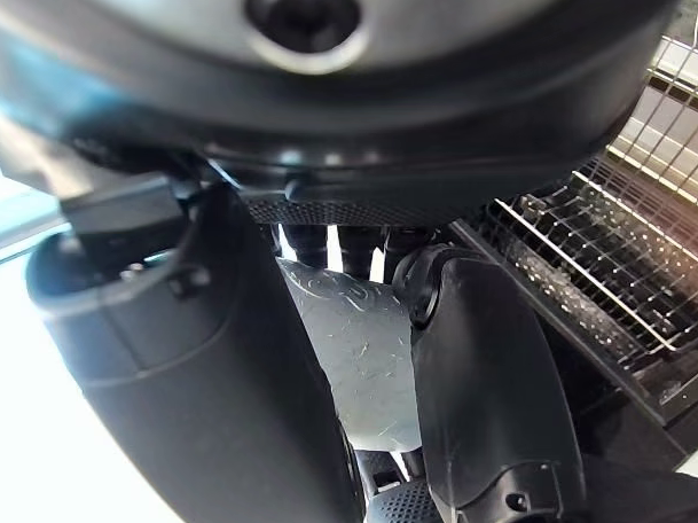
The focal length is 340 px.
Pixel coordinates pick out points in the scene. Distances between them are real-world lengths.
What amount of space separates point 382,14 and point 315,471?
8.4 centimetres

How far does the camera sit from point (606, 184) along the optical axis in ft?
1.44

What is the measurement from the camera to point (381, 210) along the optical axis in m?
0.07

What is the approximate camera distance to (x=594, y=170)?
1.477 ft

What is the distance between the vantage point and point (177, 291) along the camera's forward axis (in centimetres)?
5.2

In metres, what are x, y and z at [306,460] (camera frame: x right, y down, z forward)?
(-0.009, 0.043, 0.073)

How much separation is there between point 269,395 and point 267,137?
0.05 meters

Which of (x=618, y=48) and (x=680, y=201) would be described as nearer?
(x=618, y=48)

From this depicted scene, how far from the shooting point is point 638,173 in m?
0.43

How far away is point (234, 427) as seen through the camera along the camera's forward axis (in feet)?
0.20

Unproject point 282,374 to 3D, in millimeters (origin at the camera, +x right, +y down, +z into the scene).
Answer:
(-13, 22, 67)

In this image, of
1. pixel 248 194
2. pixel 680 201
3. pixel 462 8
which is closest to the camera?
pixel 462 8

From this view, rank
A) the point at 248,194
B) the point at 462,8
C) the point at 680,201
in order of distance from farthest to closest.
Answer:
the point at 680,201
the point at 248,194
the point at 462,8

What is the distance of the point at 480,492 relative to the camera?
0.08 meters

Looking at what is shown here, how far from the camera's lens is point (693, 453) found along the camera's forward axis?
249 millimetres

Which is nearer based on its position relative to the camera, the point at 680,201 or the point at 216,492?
the point at 216,492

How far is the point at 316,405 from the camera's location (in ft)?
0.25

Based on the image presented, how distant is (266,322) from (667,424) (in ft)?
1.17

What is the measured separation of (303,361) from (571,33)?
0.227ft

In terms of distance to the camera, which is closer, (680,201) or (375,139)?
(375,139)

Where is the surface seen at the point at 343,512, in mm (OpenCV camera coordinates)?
(-1, 62, 84)

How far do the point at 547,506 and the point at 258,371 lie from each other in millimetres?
71

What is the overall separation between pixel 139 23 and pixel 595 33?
55 millimetres
